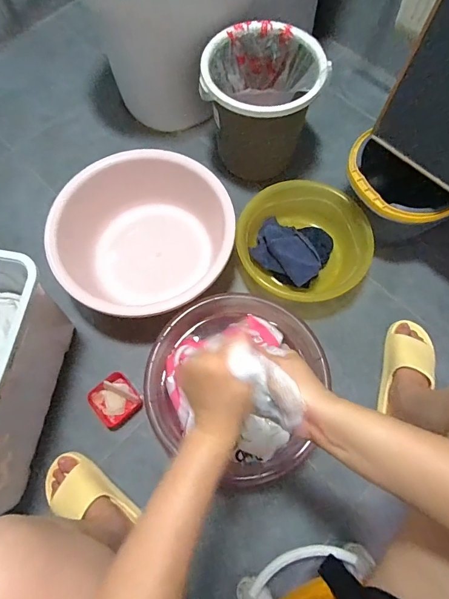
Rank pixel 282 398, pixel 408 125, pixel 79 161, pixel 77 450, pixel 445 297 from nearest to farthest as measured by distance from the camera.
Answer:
1. pixel 282 398
2. pixel 408 125
3. pixel 77 450
4. pixel 445 297
5. pixel 79 161

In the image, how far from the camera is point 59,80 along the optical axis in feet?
3.50

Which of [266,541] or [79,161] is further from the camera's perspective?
[79,161]

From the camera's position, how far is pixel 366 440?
33.2cm

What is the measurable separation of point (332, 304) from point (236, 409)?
523 millimetres

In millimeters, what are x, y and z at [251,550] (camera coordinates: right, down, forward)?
(51, 470, 710)

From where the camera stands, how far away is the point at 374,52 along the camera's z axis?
105.7 cm

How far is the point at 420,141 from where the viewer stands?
676 millimetres

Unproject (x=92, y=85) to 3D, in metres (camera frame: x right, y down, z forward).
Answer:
(-0.387, -0.629, 1.064)

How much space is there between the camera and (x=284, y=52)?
82.1cm

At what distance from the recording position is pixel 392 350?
0.79m

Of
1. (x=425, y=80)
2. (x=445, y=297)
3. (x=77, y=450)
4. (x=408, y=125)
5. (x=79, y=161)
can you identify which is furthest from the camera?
(x=79, y=161)

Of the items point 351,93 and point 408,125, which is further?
point 351,93

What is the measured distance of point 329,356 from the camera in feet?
2.53

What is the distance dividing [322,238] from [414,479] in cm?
63.2

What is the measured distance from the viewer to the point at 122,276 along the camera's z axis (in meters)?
0.92

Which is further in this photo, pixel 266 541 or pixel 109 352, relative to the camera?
pixel 109 352

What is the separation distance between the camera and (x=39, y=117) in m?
1.04

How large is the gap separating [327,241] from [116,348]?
551 millimetres

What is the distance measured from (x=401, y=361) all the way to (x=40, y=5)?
1.44m

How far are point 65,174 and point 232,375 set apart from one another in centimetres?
86.8

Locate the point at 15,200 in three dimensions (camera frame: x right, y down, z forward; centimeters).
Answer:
(-54.2, -25.9, 95.1)

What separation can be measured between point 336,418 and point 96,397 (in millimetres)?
580
